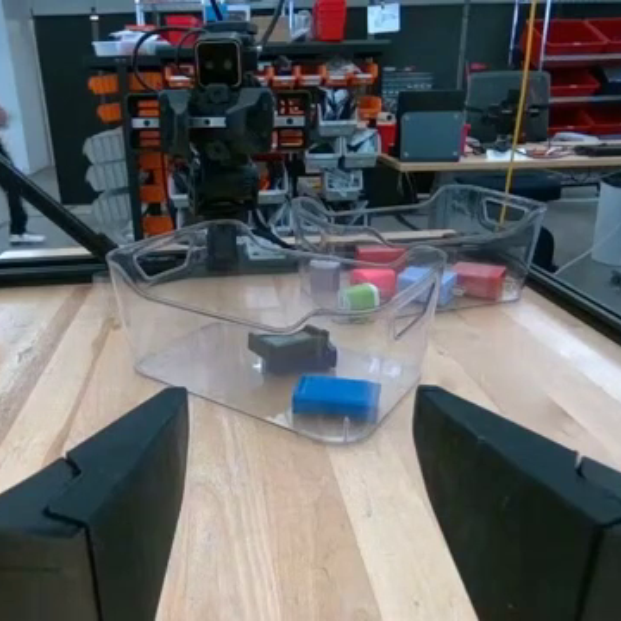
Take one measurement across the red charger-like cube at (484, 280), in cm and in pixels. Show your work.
Actual size ≈ 5.0 cm
Edge pixels: (458, 278), (503, 283)
Size in the image = √((503 - 458)² + (283 - 278)²) = 45 px
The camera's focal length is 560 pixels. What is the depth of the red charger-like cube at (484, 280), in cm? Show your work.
Depth = focal length × actual size / size in the image = 560 × 5.0 / 45 = 62.2 cm
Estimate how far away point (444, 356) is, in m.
0.51
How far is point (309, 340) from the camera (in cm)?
38.6
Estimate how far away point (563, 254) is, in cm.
328.6
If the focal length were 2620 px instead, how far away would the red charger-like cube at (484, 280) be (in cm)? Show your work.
Depth = focal length × actual size / size in the image = 2620 × 5.0 / 45 = 291.1 cm
